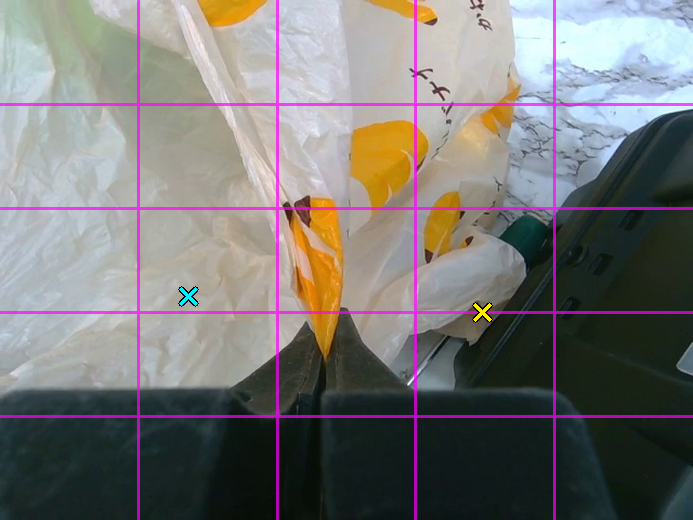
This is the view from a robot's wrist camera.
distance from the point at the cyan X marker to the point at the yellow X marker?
roughly 0.203 m

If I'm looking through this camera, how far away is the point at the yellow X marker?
roughly 0.242 m

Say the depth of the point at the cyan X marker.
roughly 0.308 m

